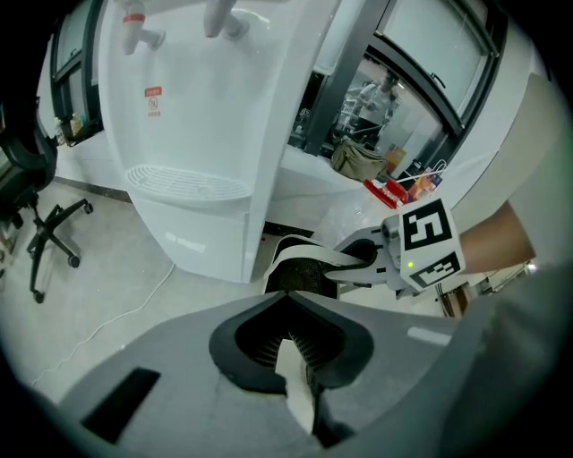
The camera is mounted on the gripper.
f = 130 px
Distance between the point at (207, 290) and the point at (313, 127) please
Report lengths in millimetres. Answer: 858 mm.
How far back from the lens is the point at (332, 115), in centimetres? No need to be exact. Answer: 50 cm.
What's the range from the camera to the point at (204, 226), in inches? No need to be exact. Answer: 10 in.
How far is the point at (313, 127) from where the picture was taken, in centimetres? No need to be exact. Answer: 55 cm.
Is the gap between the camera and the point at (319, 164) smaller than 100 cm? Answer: Yes.
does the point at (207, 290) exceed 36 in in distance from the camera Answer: No.
